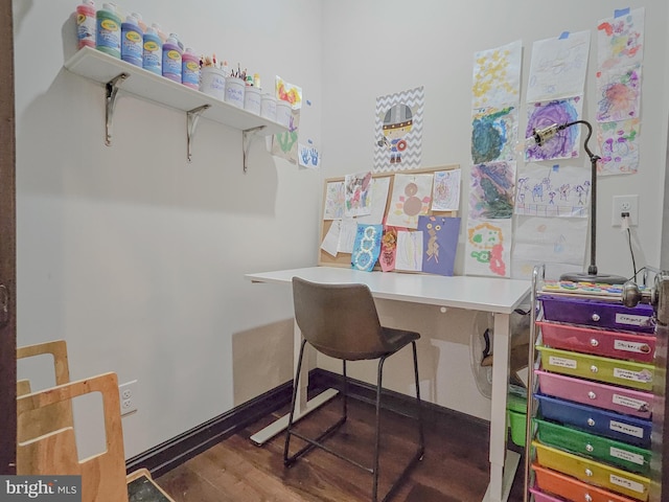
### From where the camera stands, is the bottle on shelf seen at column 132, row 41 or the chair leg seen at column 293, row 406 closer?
bottle on shelf

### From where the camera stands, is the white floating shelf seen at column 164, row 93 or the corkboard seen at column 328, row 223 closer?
white floating shelf

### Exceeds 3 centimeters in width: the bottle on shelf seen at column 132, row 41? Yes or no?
yes

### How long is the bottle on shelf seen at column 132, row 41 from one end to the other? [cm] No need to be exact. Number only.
16

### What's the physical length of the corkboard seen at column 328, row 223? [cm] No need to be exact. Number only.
88

